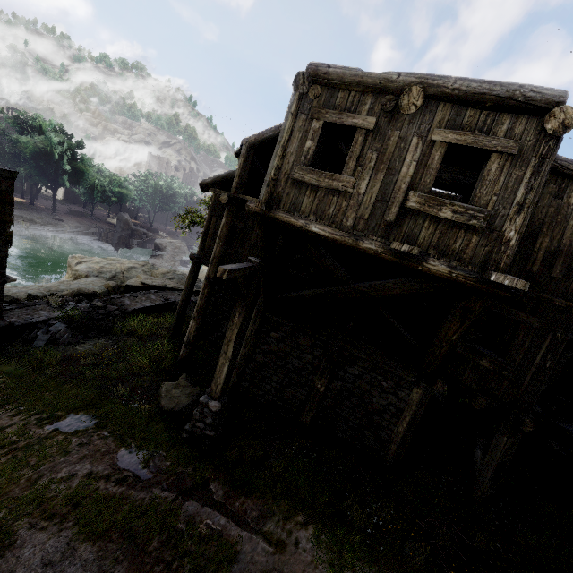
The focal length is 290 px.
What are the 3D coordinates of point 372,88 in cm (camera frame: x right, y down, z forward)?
(162, -373, 538)

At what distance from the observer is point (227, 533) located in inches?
198

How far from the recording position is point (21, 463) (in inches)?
211

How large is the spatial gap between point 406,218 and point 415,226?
0.73 feet

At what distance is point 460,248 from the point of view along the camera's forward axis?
504 centimetres

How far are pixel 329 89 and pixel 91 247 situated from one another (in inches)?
1705

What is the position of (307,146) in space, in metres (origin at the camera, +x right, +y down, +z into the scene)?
(0.43, -2.88, 5.88)

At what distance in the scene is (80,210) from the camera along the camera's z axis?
53.2 metres

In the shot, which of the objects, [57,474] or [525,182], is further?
[57,474]

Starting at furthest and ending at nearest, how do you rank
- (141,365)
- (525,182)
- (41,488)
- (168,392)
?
(141,365)
(168,392)
(41,488)
(525,182)

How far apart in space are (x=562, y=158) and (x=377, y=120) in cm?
444

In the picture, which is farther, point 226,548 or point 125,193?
point 125,193

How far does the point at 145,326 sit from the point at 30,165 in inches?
1638

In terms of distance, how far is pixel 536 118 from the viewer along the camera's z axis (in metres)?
4.61

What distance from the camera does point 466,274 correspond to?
492cm

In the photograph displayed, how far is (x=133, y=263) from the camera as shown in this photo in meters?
25.5

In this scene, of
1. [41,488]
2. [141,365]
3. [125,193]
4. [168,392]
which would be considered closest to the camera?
[41,488]

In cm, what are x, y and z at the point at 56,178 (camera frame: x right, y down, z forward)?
(-3289, -1545, 4103)

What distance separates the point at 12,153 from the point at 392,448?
55.2 meters

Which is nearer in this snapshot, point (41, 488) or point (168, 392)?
point (41, 488)

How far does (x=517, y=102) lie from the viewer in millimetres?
4617

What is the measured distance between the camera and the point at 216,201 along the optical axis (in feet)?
40.0

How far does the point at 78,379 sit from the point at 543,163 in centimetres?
1201
